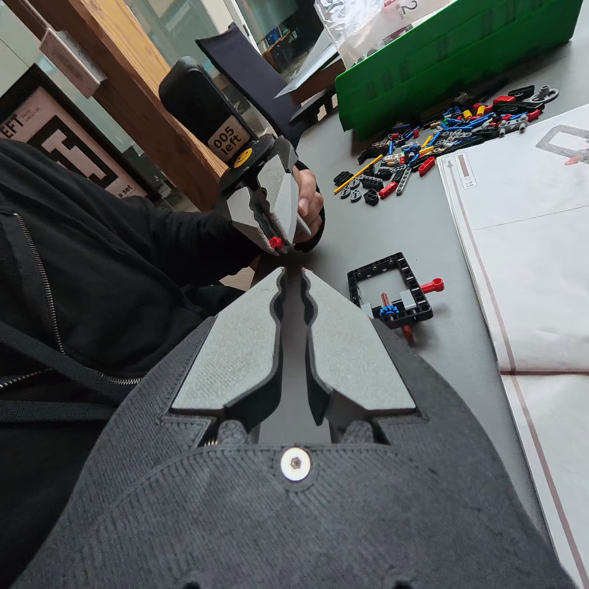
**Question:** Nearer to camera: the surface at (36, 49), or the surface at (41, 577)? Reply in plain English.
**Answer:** It looks like the surface at (41, 577) is nearer.

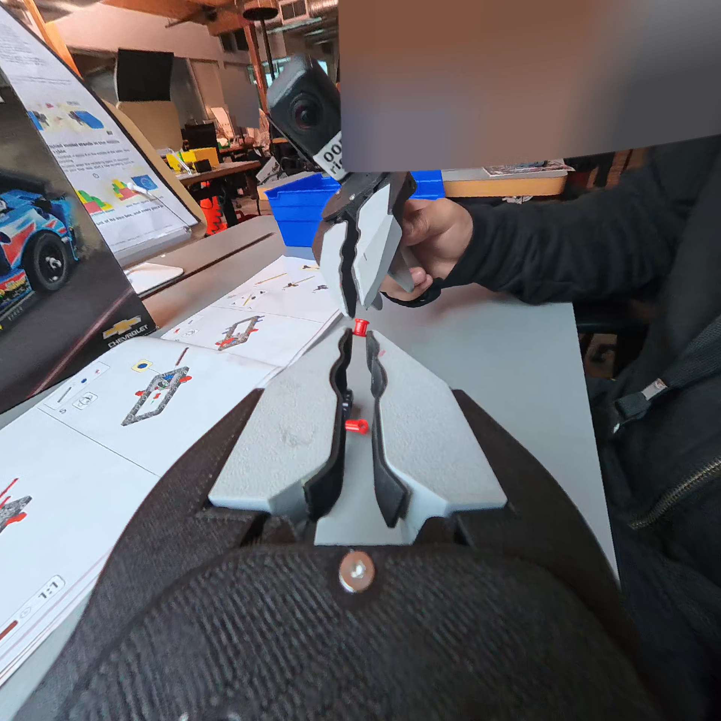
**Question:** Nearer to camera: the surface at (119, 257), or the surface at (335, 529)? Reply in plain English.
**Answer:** It looks like the surface at (335, 529) is nearer.

